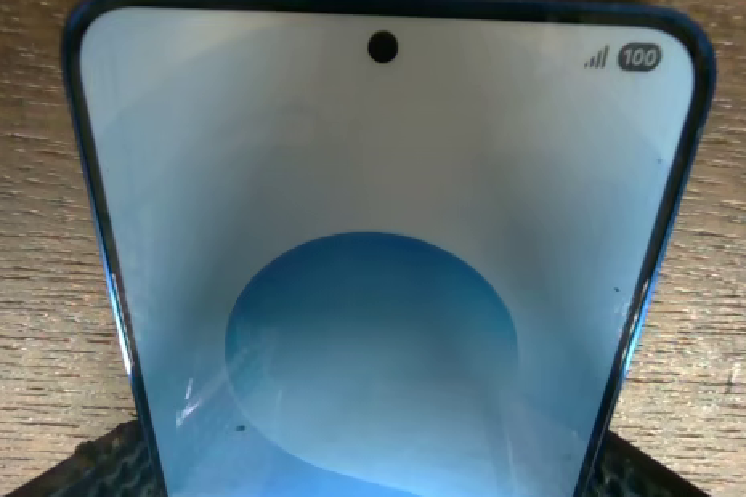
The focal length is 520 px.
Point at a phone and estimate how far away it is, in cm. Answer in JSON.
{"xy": [379, 220], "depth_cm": 6.7}
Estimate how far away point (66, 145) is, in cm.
7.5
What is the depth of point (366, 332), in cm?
7.5
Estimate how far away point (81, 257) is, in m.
0.083
